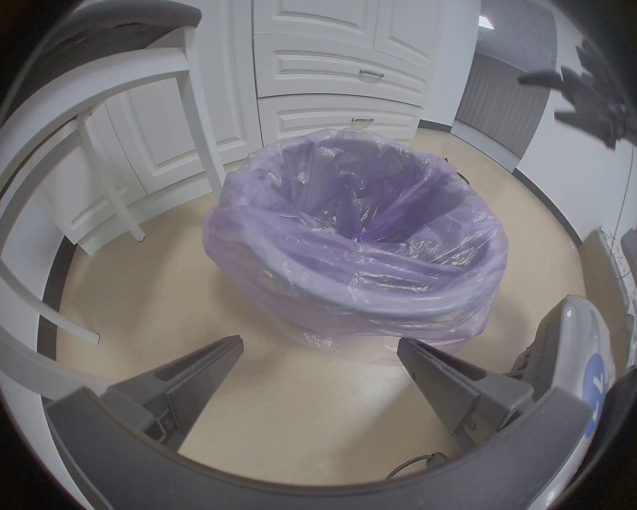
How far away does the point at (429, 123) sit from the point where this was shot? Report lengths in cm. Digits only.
136.0
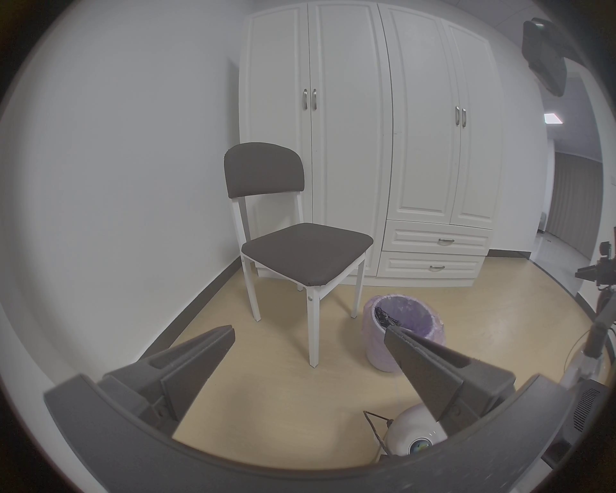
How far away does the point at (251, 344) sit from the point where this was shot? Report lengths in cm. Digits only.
66.0
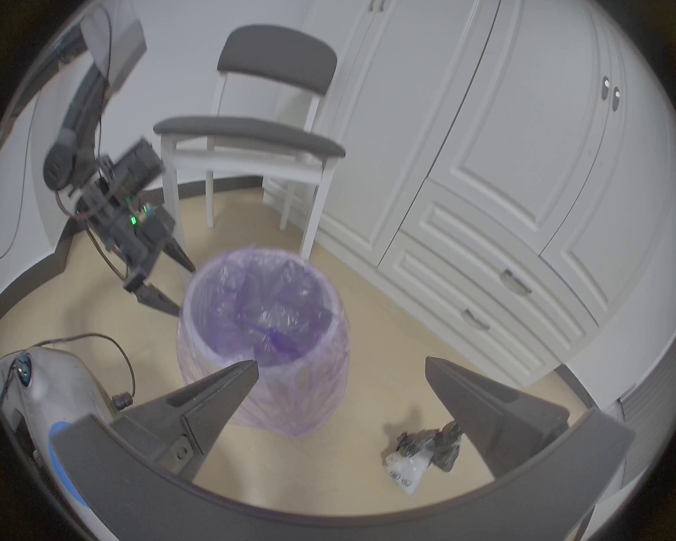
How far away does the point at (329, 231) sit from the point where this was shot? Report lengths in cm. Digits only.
77.6
